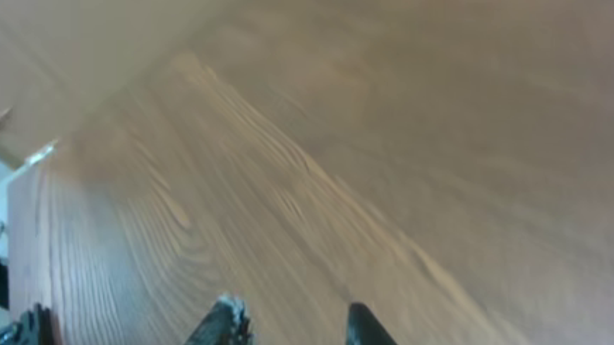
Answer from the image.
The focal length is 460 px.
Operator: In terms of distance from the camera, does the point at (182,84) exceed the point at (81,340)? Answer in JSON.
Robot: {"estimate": true}
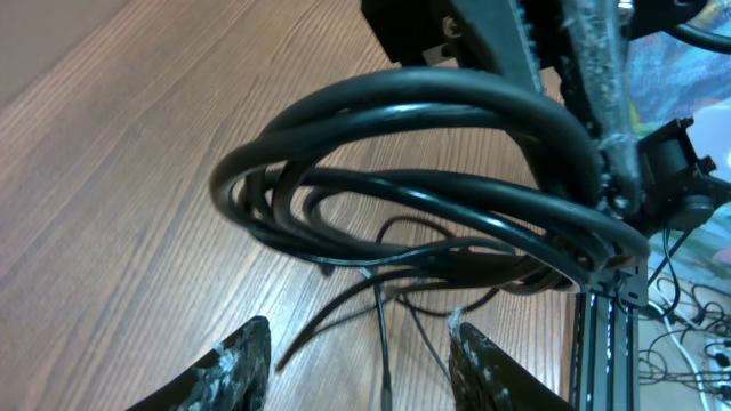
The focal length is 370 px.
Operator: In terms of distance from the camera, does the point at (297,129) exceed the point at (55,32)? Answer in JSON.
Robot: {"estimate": false}
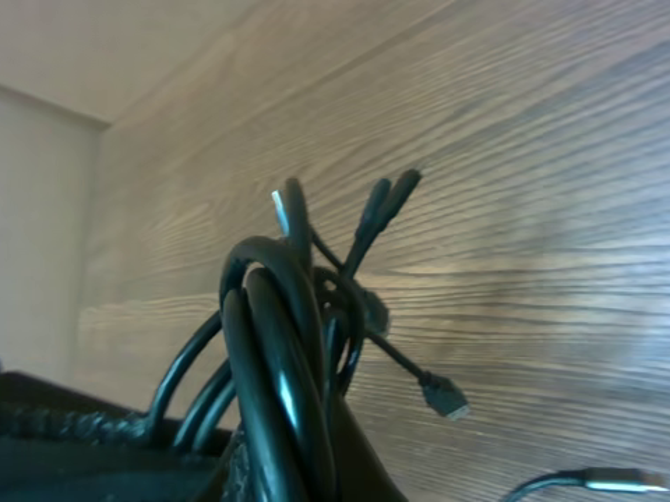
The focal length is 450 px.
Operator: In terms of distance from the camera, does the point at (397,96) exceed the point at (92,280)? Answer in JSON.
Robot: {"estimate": false}
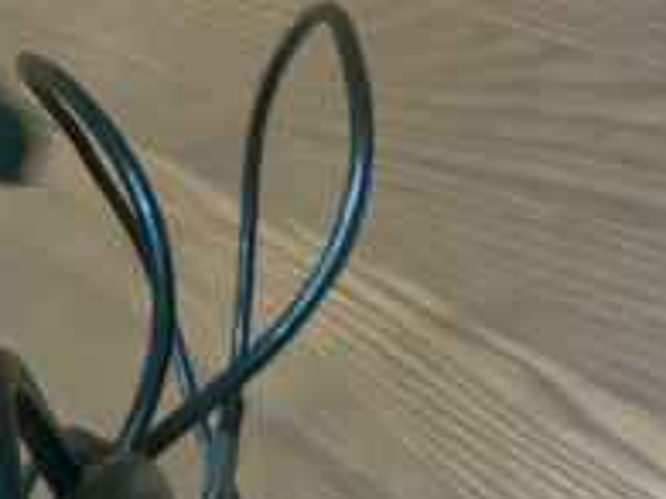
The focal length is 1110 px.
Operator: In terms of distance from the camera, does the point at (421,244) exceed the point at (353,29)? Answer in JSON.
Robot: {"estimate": false}
